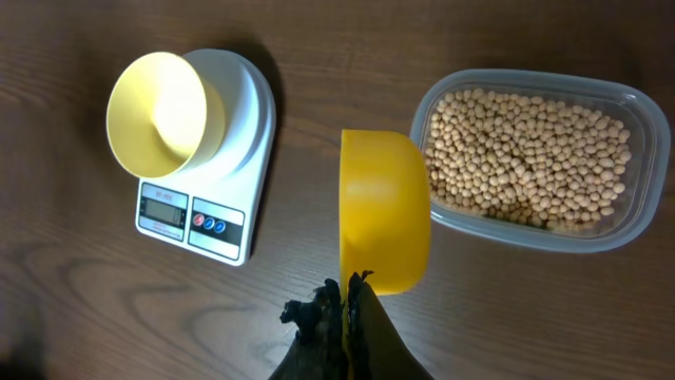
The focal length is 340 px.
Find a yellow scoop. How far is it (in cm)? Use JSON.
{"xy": [385, 205], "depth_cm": 10.8}
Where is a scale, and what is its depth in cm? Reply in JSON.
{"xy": [197, 204], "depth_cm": 37.3}
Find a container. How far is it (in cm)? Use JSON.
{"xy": [608, 96], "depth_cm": 22.8}
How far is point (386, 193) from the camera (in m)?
0.109
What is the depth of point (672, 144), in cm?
27.3
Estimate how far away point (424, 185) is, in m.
0.114
